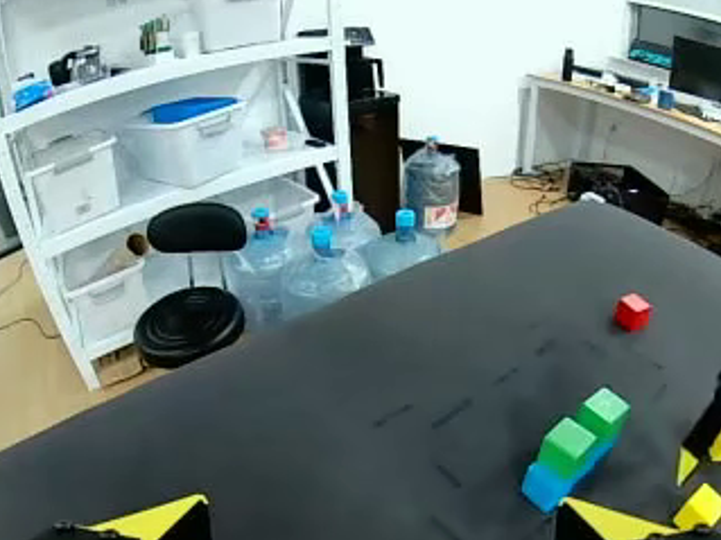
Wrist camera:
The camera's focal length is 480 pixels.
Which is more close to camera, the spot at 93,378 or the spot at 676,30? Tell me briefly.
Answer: The spot at 93,378 sits closer.
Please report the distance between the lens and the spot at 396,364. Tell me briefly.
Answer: The spot at 396,364 sits about 47 cm away.
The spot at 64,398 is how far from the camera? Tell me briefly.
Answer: It's 144 cm away.
